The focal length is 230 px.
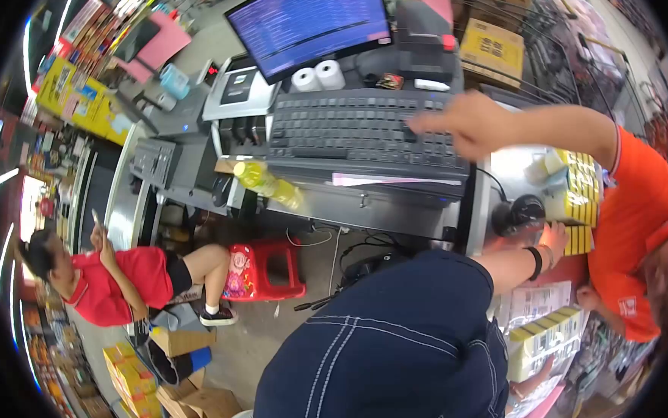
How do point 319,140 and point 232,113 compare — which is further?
point 232,113

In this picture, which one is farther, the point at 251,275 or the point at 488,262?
the point at 251,275

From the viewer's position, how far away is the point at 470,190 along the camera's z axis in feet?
1.830

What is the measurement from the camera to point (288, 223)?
4.408 feet

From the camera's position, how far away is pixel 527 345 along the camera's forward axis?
0.830 ft

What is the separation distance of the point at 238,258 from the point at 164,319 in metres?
0.717

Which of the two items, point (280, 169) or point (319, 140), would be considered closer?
point (319, 140)

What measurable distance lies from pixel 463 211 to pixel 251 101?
2.017 feet

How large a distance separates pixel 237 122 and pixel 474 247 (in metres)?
0.707

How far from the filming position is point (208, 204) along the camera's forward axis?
28.16 inches

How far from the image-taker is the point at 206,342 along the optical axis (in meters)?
1.457

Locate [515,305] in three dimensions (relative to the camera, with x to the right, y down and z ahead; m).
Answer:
(0.483, 0.269, 0.444)

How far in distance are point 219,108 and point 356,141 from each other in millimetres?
412

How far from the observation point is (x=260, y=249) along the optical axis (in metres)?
1.311

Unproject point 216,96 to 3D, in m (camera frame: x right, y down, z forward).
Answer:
(-0.337, -0.311, 0.544)

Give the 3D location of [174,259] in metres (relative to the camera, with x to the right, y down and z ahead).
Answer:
(-1.116, 0.365, 1.332)

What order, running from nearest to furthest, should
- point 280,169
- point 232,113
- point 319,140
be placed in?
point 319,140, point 280,169, point 232,113

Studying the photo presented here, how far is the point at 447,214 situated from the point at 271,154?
1.405ft

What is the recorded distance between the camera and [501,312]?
46.0cm

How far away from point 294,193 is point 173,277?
1357mm

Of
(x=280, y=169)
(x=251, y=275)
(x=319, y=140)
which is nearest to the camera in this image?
(x=319, y=140)

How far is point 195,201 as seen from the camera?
2.358 feet

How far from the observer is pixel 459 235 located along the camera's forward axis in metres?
0.552
